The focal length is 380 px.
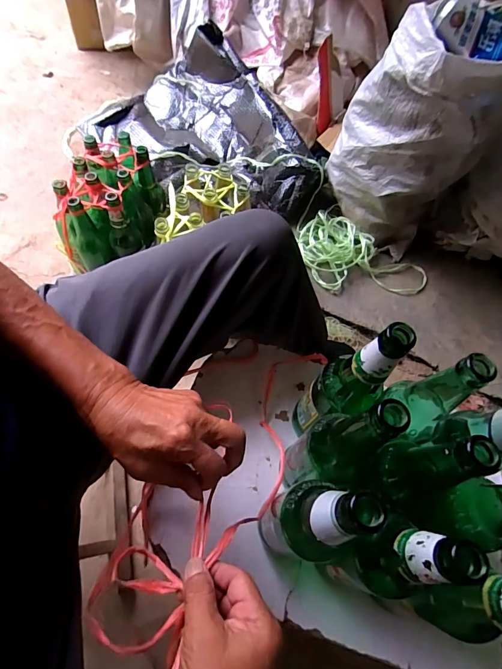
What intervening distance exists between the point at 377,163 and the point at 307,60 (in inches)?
21.40

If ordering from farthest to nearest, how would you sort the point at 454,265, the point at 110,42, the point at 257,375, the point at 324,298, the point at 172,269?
the point at 110,42
the point at 454,265
the point at 324,298
the point at 257,375
the point at 172,269

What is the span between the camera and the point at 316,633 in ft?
1.387

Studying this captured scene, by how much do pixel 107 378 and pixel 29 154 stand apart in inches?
39.98

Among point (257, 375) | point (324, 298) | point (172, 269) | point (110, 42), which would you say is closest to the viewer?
point (172, 269)

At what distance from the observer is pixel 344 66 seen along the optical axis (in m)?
1.189

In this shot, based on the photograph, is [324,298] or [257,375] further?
[324,298]

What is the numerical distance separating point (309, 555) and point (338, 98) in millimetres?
1222

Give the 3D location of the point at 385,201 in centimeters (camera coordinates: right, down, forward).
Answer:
(33.1, -32.6, 92.9)

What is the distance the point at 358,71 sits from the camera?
1.214 m

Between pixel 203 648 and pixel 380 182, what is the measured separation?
3.000ft

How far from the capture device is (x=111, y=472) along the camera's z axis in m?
0.710

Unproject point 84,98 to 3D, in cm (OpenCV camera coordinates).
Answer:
(-52.0, -73.6, 118.3)

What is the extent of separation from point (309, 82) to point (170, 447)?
4.013ft

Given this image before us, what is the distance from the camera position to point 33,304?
0.344 metres

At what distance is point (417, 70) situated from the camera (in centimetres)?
68.3

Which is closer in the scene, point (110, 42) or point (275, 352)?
point (275, 352)

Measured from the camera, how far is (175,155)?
3.495ft

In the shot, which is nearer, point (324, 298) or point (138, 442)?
point (138, 442)

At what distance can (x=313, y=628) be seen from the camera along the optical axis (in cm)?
42.3

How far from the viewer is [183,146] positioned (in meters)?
1.061

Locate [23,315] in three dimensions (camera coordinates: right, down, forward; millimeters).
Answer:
(-199, -17, 332)

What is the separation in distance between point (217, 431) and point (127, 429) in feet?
0.256
